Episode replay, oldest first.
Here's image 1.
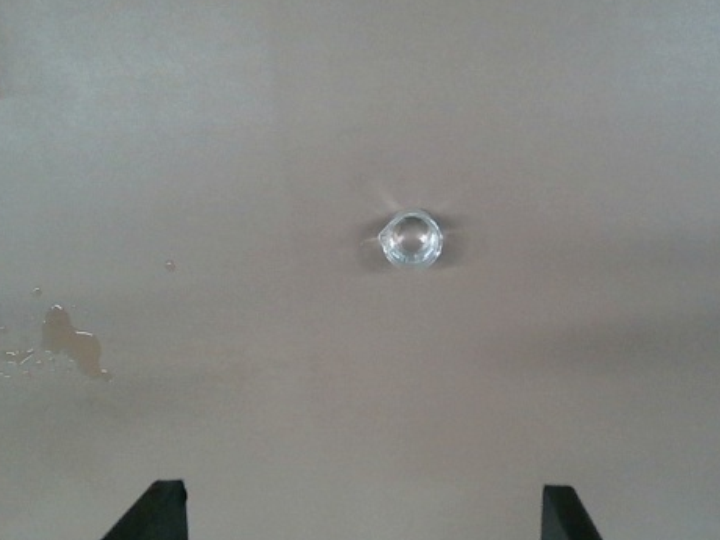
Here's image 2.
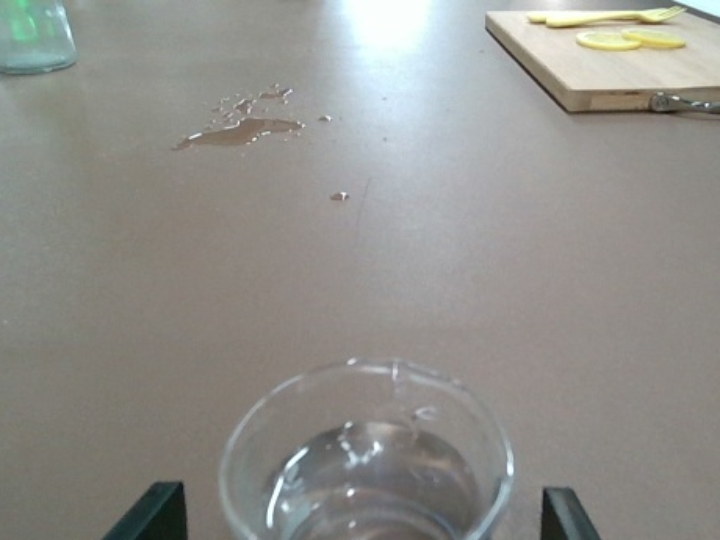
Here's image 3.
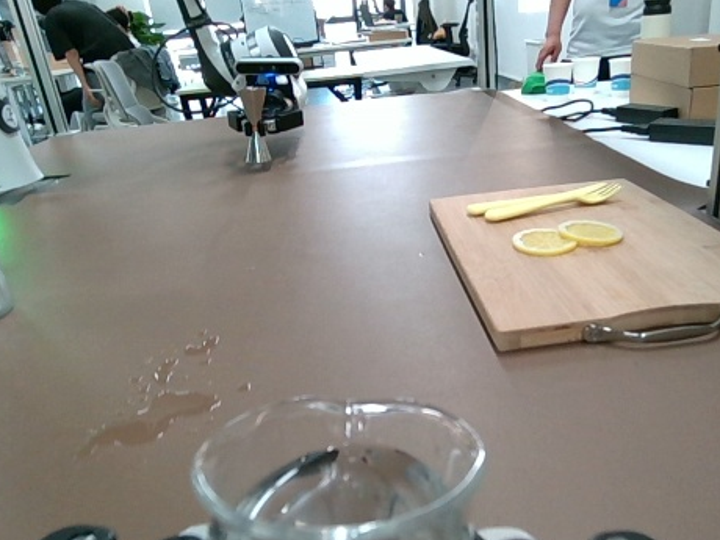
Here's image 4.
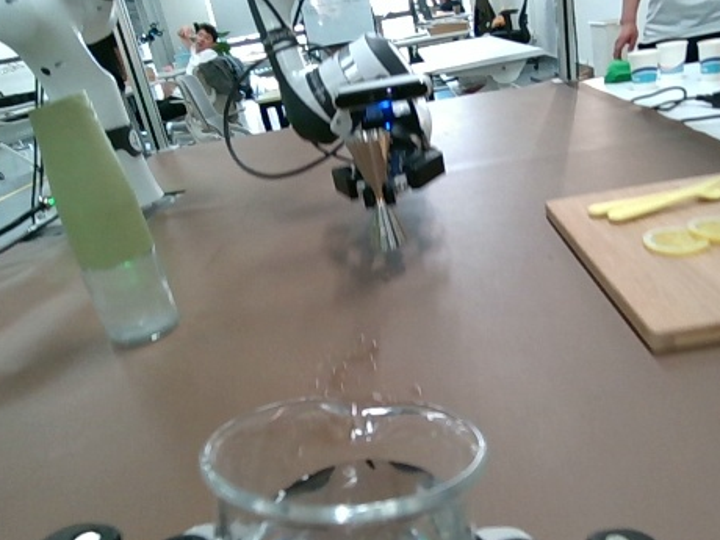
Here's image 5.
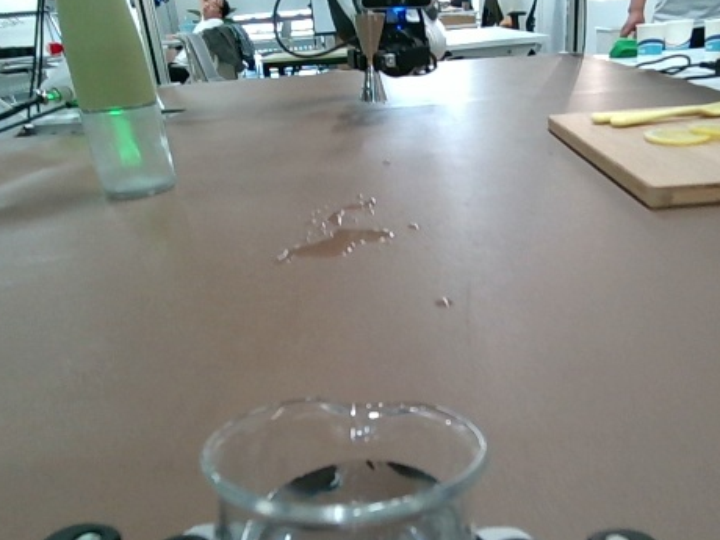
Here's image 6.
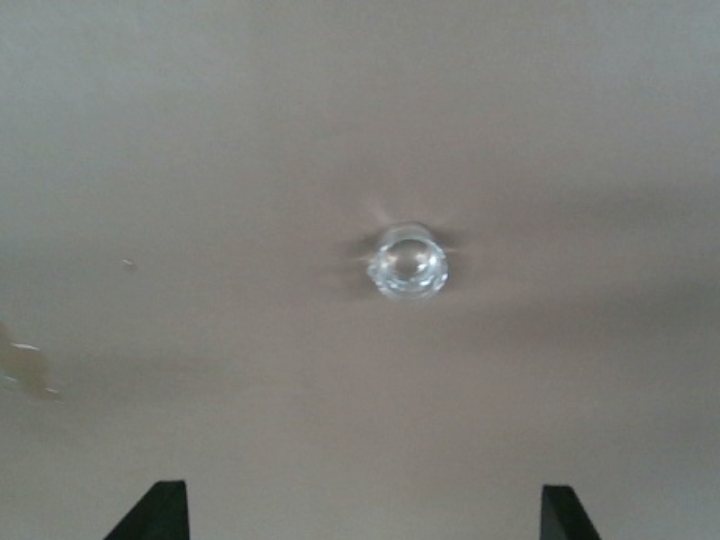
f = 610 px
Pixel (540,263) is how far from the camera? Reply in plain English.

Approximately 459 mm.

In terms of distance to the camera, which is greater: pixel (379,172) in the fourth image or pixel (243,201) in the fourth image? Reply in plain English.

The farther one is pixel (243,201) in the fourth image.

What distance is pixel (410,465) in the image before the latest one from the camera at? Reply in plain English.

163 mm from the camera.

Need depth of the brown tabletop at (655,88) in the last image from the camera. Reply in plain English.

It's about 419 mm away.

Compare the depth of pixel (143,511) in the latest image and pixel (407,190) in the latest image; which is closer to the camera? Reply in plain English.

Pixel (143,511) in the latest image, I think.

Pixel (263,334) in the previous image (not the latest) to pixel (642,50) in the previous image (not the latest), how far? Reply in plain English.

Somewhere around 1424 mm.

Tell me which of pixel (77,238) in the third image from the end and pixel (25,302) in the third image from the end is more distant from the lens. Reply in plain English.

Pixel (25,302) in the third image from the end is farther.

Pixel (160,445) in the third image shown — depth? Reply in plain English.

The camera is 368 mm from pixel (160,445) in the third image shown.

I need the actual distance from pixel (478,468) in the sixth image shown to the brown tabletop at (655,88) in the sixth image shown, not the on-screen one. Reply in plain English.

Roughly 334 mm.

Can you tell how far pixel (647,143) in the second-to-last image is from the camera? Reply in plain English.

It's 546 mm away.

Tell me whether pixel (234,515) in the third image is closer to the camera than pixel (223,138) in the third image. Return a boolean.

True

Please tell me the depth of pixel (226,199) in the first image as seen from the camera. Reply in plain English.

557 mm or so.

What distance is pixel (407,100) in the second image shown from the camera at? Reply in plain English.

Around 463 mm.

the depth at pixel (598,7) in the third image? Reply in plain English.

The depth is 1927 mm.

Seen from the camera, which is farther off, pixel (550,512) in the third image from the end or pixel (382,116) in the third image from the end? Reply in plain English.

Pixel (382,116) in the third image from the end, by depth.

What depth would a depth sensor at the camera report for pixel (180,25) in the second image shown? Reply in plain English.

The depth is 739 mm.

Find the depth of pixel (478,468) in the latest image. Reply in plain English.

It's roughly 511 mm from the lens.

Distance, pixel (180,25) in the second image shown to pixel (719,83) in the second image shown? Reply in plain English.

591 mm or so.

